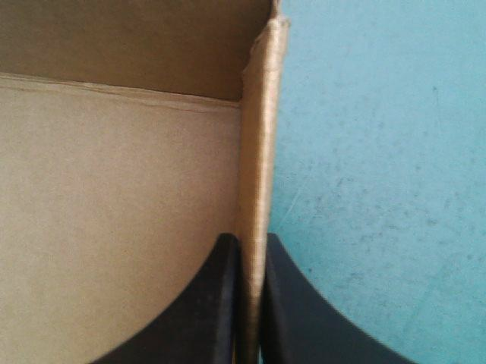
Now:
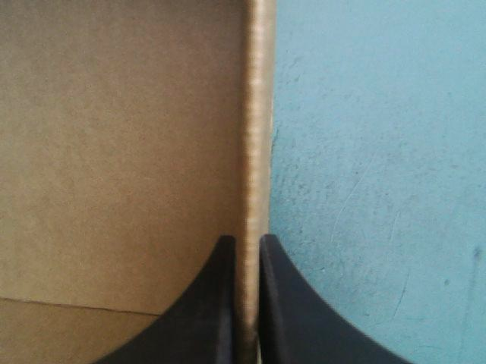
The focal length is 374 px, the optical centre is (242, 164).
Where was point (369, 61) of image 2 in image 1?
out of view
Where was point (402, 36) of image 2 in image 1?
out of view
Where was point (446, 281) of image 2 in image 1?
out of view
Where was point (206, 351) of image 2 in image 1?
on the gripper
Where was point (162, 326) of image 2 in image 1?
on the gripper
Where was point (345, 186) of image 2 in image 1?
hidden
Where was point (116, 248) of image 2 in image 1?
out of view
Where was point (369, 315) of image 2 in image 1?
out of view
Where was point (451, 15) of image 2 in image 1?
out of view
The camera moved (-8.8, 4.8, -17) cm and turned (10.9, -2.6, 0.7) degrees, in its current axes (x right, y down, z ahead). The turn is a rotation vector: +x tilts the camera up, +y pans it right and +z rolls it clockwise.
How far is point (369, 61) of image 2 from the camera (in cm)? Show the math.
Same point in image 1: out of view, so can't triangulate
Depth ≈ 36.0 cm
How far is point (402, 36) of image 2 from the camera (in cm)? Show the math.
Same point in image 1: out of view, so can't triangulate
Depth ≈ 36.4 cm
